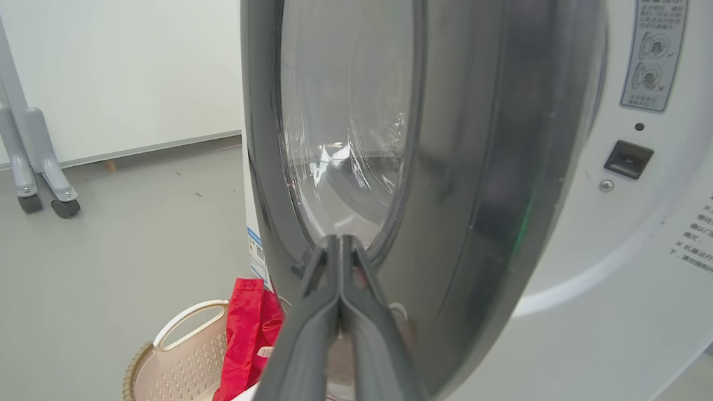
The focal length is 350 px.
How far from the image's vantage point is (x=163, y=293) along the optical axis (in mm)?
720

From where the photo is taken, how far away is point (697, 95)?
0.706ft

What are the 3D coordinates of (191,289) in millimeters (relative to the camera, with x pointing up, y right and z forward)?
(-202, -381, 740)

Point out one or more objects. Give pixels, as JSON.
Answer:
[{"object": "wheeled stand leg", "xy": [36, 166]}, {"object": "white washing machine", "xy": [649, 256]}]

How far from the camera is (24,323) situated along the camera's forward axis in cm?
59.2

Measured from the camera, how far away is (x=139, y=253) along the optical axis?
84.3 centimetres

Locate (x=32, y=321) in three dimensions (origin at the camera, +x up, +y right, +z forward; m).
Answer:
(-0.241, -0.660, 0.602)

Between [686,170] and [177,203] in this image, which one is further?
[177,203]

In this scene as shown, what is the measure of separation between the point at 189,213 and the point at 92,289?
0.368 m

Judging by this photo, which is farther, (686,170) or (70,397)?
(70,397)

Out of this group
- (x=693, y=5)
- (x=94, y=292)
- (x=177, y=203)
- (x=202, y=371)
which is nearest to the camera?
(x=693, y=5)

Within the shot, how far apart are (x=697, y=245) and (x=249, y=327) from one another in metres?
0.483

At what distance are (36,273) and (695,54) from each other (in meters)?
1.116

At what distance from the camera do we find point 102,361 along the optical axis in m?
0.547

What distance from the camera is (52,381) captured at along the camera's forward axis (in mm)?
497

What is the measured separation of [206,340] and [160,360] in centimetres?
7.3

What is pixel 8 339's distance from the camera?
0.554 metres

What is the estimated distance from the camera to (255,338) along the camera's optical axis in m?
0.476
